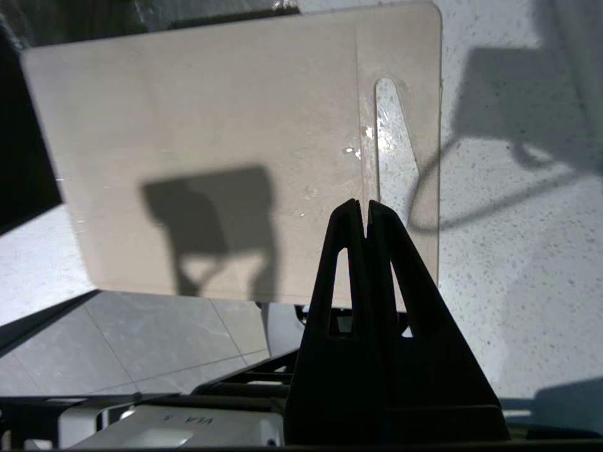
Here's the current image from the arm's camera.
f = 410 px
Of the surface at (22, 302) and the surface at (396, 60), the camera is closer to the surface at (396, 60).
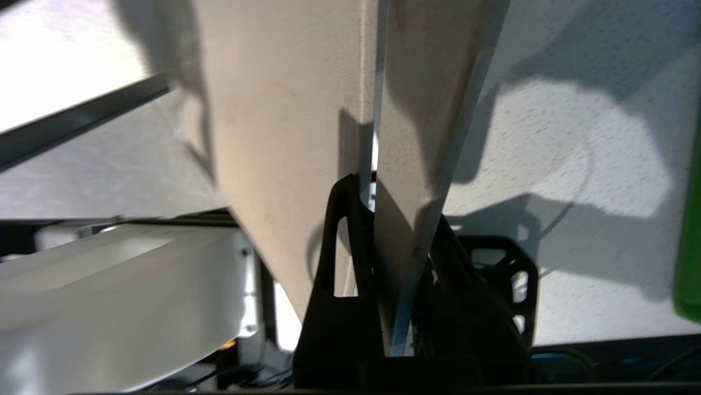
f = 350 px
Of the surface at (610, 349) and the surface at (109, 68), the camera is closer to the surface at (109, 68).
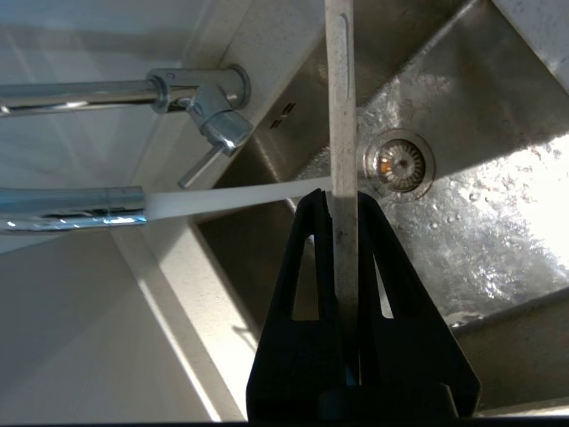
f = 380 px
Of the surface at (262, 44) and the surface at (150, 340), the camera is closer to the surface at (262, 44).
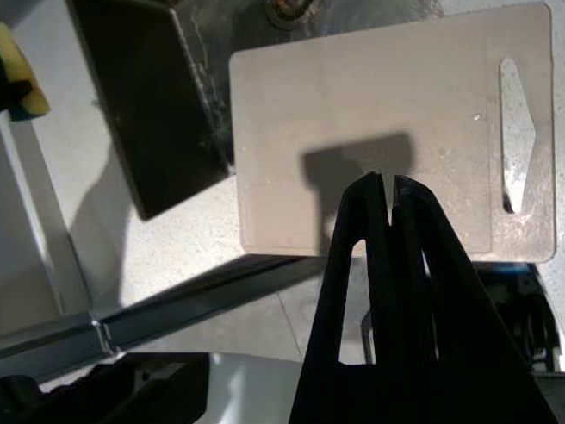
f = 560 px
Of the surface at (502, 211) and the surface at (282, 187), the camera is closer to the surface at (502, 211).
